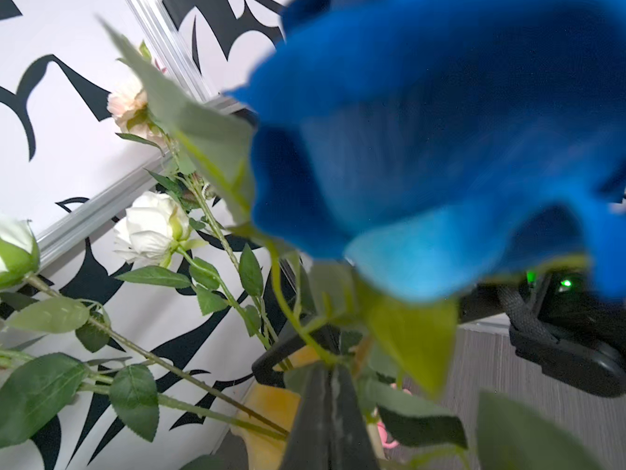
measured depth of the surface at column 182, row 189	35.6 cm
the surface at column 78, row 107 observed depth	42.7 cm
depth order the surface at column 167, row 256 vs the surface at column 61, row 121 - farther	The surface at column 61, row 121
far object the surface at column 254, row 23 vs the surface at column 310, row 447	The surface at column 254, row 23
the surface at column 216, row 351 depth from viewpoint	61.6 cm
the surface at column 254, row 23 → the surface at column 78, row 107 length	26.6 cm
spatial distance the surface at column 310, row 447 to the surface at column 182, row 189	33.6 cm
